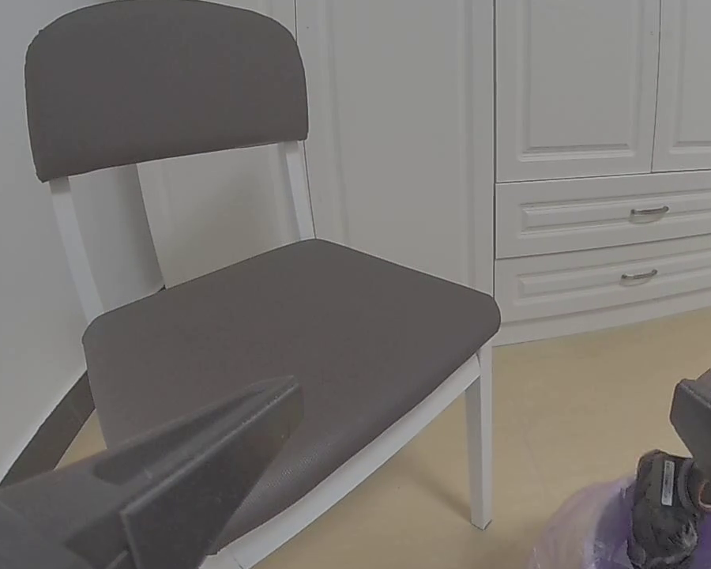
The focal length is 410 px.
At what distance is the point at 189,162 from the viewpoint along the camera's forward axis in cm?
86.7

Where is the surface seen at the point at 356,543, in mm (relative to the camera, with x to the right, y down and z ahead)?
(-20, 429, 659)

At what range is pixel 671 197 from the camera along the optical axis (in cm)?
78.4

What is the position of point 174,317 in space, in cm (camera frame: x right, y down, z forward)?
(-20.9, 4.2, 48.2)

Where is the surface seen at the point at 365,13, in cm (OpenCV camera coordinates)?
(-0.7, -51.4, 69.0)

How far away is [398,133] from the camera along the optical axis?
79.9 centimetres

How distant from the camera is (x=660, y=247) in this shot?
2.816 feet

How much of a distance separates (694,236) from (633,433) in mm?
558

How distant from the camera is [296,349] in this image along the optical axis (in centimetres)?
41.1

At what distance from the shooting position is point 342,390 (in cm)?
35.4

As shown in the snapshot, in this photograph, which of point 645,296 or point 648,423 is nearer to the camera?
point 648,423

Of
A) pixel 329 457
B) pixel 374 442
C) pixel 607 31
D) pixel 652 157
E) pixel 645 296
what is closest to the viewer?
pixel 329 457

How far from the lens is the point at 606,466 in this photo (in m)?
0.66

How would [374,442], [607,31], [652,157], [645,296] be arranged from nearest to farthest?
[374,442]
[607,31]
[652,157]
[645,296]

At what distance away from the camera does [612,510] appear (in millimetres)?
379

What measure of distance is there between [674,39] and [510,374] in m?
0.89

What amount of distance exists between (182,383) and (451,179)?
655 millimetres

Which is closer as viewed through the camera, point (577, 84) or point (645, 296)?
point (577, 84)

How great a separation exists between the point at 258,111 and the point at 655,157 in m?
0.86

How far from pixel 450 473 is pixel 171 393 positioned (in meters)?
0.56

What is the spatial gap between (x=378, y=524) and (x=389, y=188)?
63.8cm

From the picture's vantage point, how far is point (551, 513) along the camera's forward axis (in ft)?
2.03

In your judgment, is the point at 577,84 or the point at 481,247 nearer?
the point at 577,84
